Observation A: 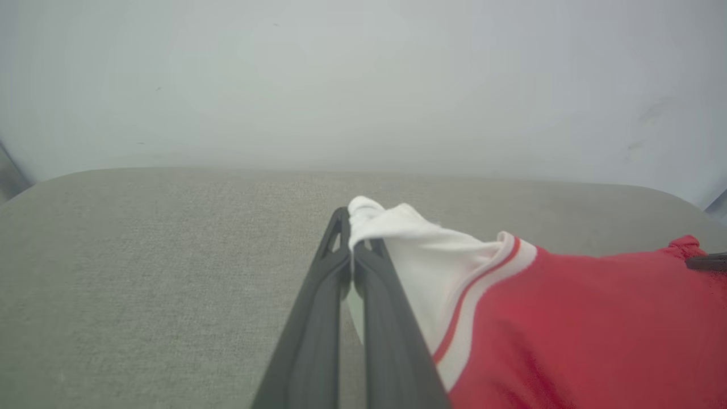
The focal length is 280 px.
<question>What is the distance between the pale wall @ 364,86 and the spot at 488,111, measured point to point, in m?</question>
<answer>Roughly 0.266 m.</answer>
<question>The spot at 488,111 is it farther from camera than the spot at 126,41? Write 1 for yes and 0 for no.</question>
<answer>1</answer>
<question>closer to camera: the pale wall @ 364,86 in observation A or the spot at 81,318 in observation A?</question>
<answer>The spot at 81,318 in observation A.</answer>
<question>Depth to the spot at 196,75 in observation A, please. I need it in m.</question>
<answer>Roughly 0.485 m.</answer>
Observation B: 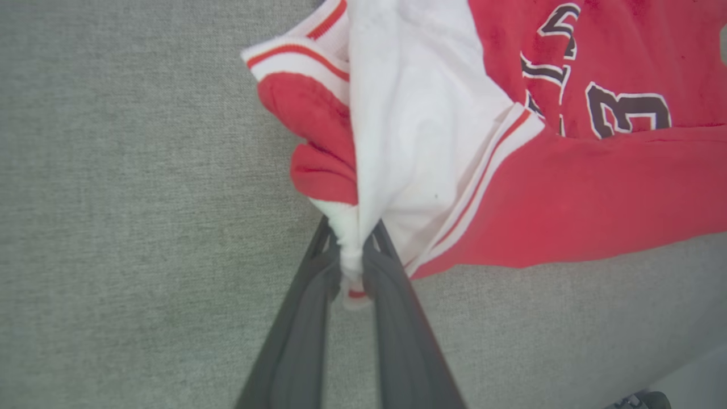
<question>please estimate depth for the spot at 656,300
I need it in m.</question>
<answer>Roughly 0.201 m.</answer>
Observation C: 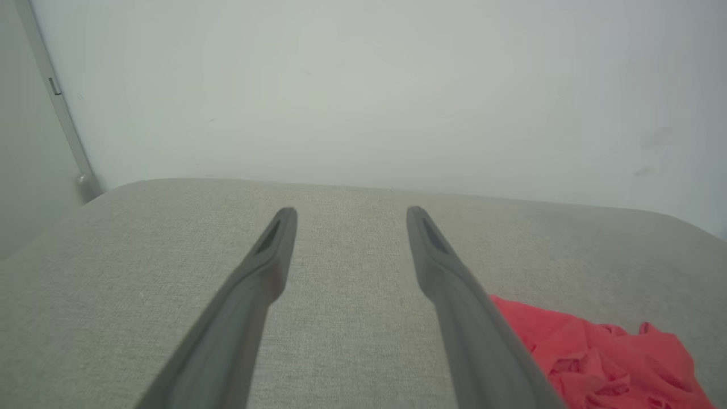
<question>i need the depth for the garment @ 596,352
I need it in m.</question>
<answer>Roughly 0.184 m.</answer>
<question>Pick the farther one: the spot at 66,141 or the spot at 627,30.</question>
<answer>The spot at 66,141.</answer>
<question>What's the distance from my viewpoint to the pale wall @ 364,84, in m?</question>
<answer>Roughly 0.592 m.</answer>
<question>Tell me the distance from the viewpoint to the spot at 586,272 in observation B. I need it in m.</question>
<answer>Roughly 0.181 m.</answer>
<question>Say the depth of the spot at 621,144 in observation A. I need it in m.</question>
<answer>Roughly 0.655 m.</answer>
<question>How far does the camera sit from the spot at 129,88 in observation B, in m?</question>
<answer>Roughly 0.129 m.</answer>
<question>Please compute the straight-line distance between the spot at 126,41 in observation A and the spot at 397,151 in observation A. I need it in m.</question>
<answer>Roughly 0.520 m.</answer>
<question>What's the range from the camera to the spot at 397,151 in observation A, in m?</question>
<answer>Roughly 0.608 m.</answer>
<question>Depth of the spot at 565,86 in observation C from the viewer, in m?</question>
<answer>Roughly 0.593 m.</answer>
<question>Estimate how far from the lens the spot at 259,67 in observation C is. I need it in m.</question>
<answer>Roughly 0.578 m.</answer>
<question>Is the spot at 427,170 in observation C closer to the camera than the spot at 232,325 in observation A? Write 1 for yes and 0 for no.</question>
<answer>0</answer>
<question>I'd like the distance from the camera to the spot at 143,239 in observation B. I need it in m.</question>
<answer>Roughly 0.123 m.</answer>
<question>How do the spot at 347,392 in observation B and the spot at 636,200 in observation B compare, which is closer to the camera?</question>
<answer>The spot at 347,392 in observation B.</answer>
